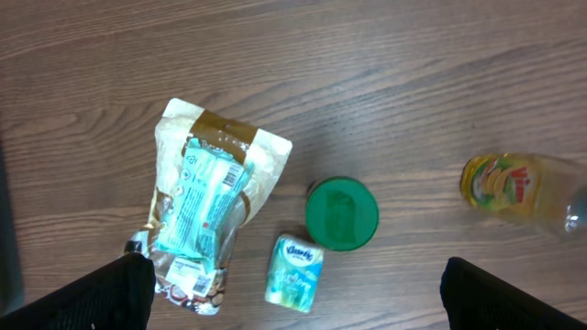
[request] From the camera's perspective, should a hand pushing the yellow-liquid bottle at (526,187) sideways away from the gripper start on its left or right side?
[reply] Left
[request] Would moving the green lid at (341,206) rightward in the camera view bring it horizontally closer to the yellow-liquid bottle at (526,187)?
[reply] Yes
